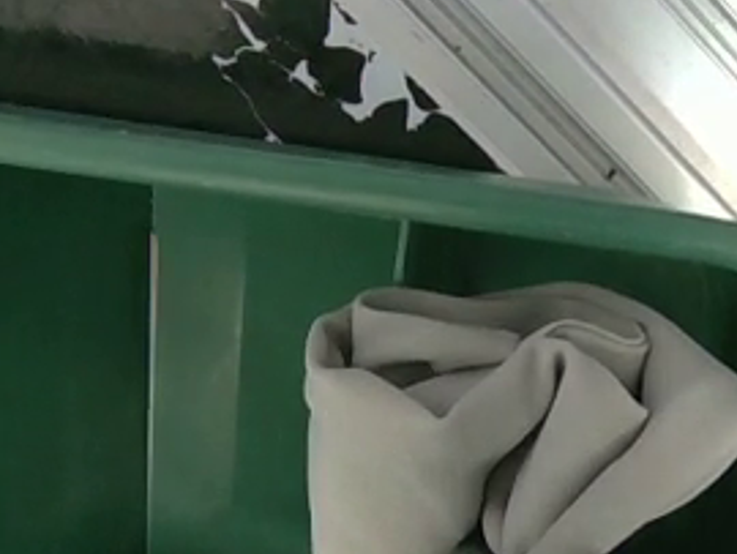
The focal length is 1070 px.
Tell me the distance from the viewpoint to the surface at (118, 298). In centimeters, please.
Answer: 20.5 cm
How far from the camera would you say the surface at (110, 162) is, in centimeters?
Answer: 13.0 cm
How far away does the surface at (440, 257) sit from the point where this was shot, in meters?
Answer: 0.195 m
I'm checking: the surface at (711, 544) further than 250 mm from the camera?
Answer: no
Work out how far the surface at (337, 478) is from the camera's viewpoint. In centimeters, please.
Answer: 13.6 cm
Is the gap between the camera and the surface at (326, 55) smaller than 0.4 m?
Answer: yes
